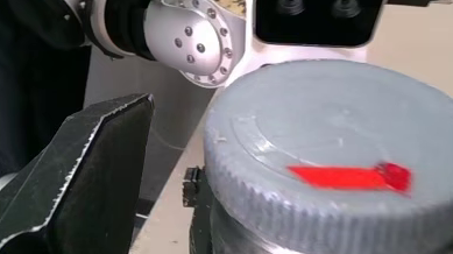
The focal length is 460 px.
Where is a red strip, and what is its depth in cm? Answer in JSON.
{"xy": [387, 175], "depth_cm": 7.2}
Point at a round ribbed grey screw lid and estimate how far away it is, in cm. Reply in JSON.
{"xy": [335, 115], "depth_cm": 8.3}
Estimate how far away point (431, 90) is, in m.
0.092
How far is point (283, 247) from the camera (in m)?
0.069
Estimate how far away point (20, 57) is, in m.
0.708
